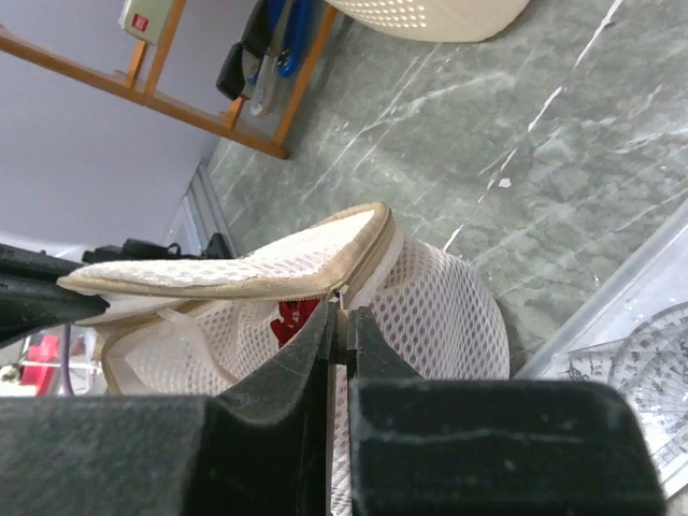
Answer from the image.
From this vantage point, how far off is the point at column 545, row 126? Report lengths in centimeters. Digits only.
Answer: 27.0
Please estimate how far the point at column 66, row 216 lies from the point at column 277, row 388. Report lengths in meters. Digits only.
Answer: 0.786
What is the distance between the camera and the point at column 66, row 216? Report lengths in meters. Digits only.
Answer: 0.741
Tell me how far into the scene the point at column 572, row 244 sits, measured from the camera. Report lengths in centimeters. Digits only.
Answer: 24.2
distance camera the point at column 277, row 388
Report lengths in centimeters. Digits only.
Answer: 8.2
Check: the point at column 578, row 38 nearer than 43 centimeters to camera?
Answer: Yes
